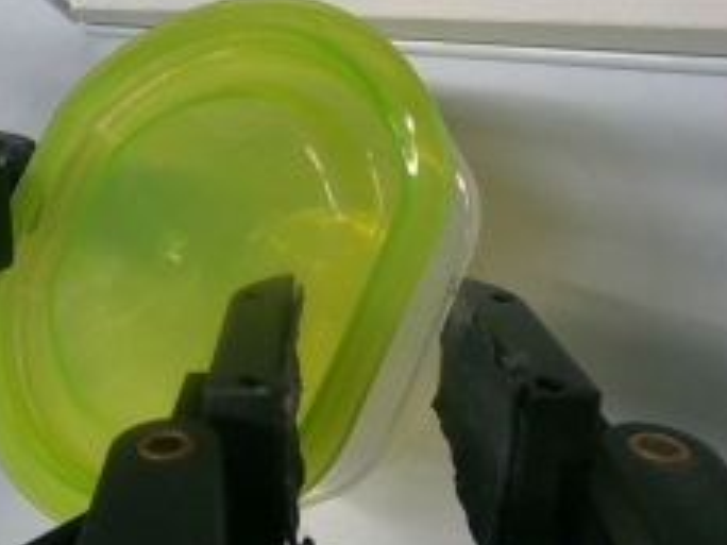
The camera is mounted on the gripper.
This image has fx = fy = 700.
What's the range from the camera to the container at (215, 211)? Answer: 4.8 inches
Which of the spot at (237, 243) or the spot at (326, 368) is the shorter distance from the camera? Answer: The spot at (326, 368)
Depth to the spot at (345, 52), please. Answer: 4.0 inches
